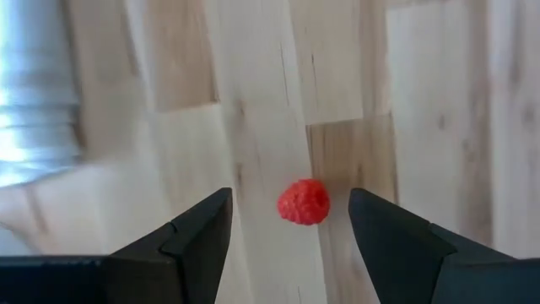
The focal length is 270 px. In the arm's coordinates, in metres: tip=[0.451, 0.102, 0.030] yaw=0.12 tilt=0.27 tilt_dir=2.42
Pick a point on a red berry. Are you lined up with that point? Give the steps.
Red berry: at (305, 201)
Where the gripper would land: (302, 185)
Offset right in the picture ≈ 0.001 m
Offset up in the picture ≈ -0.006 m
Picture right, in the arm's axes = (cos(yaw), sin(yaw)) = (cos(0.12), sin(0.12)) = (0.993, 0.120)
Picture up, in the arm's axes = (-sin(yaw), cos(yaw)) = (-0.120, 0.993)
Move = offset right · picture right + offset up · picture up = 0.001 · (0.993, 0.120) + (-0.006) · (-0.120, 0.993) = (0.002, -0.006) m
New position = tip + move = (0.451, 0.102) + (0.002, -0.006) = (0.453, 0.096) m
Distance to move = √(0.002² + (-0.006)²) = 0.006 m
Lined up (within 0.02 m)? 0.006 < 0.02, so yes
